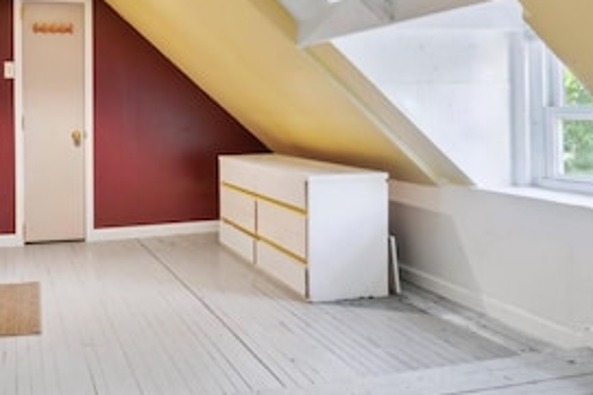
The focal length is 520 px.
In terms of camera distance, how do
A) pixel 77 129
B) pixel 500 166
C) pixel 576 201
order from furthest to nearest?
pixel 77 129 → pixel 500 166 → pixel 576 201

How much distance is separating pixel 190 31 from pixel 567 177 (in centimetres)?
237

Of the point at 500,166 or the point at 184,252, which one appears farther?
the point at 184,252

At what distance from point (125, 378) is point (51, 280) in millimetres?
1476

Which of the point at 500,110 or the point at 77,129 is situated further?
the point at 77,129

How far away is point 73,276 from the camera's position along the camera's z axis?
3558 mm

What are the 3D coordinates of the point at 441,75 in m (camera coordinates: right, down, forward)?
(0.74, -0.71, 3.19)

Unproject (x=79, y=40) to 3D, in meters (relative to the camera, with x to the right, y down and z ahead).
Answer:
(-1.88, -1.36, 4.13)

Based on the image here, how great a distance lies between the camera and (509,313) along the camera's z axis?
11.0ft

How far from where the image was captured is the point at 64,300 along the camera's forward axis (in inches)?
123

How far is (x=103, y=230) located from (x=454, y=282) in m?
2.68

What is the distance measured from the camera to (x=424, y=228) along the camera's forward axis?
3.79 m

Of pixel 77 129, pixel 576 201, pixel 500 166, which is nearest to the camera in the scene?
pixel 576 201

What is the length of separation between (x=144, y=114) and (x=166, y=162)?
0.49m

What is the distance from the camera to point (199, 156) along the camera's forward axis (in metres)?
4.84

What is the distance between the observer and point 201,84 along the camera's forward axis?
4635 mm

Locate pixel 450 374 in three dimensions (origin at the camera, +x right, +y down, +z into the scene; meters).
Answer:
(0.51, 0.64, 2.43)

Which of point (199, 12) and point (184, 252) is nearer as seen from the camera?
point (199, 12)

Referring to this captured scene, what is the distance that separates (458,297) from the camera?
3615 millimetres

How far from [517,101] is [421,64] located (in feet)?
2.33

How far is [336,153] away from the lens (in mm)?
4117

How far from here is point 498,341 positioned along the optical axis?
312cm

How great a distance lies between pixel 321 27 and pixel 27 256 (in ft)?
9.47
